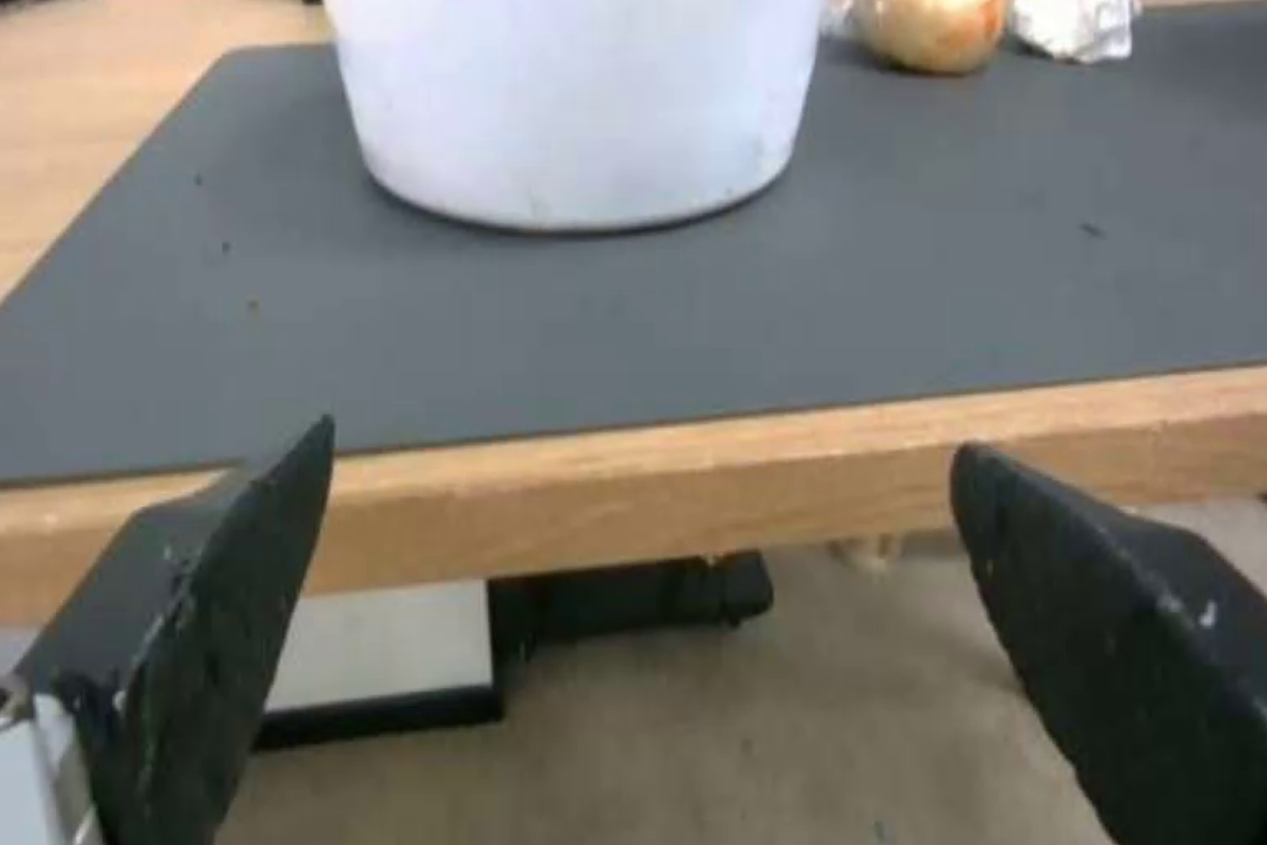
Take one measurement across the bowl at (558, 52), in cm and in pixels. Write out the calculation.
Physical span ≈ 17.5 cm
Edge pixels: (335, 52), (815, 52)
Span in the image = 815 - 335 = 480 px
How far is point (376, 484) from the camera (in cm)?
19.6
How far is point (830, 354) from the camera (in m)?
0.23
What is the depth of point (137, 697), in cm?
7.8
